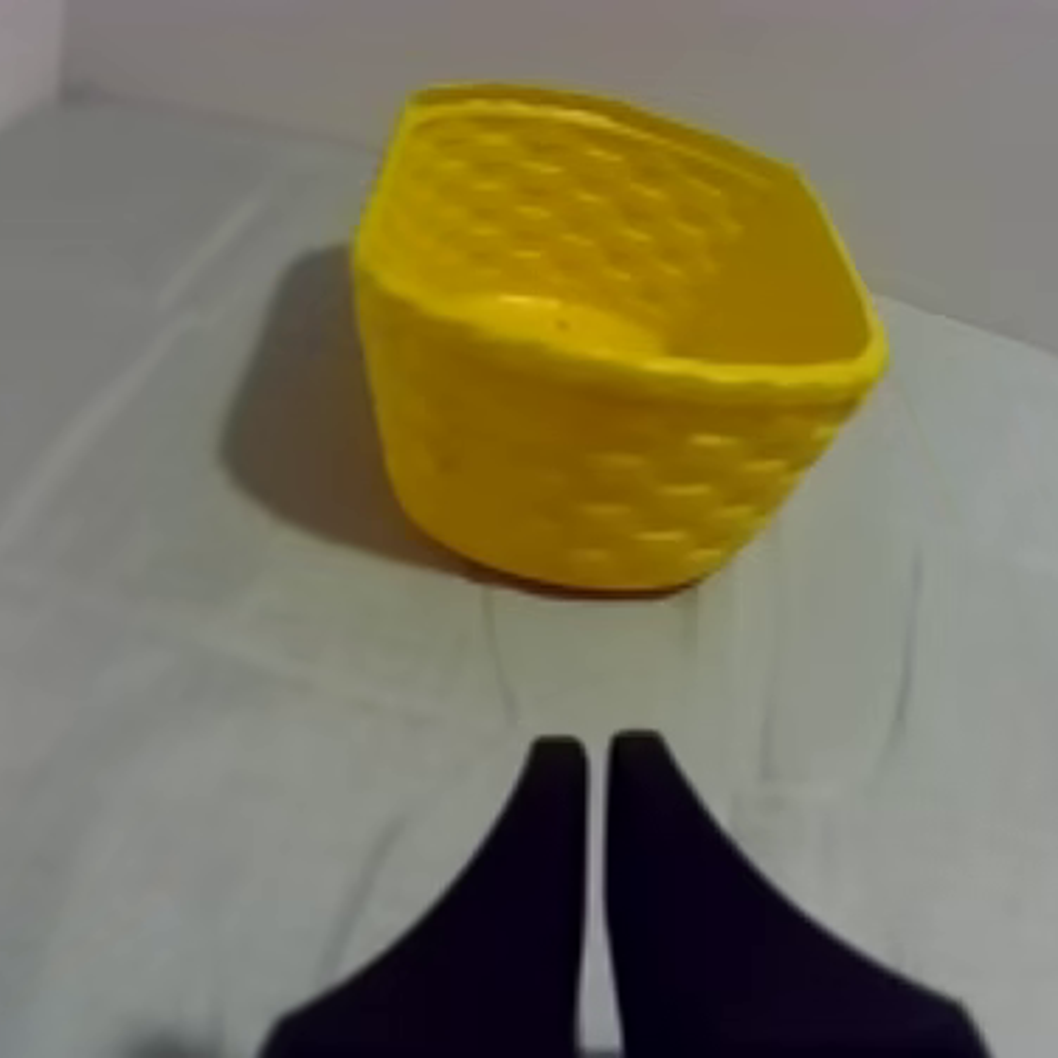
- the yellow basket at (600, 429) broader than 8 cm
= yes
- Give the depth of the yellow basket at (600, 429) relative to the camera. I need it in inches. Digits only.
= 13.5
